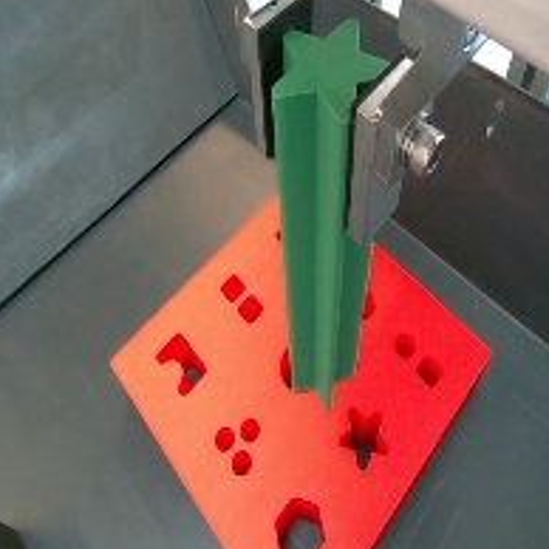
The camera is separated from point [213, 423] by 0.350 meters.
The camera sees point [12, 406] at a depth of 0.427 meters.
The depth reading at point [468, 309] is 0.428 meters.
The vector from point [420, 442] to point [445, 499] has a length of 0.059 meters.
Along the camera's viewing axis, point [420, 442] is 0.328 meters out.
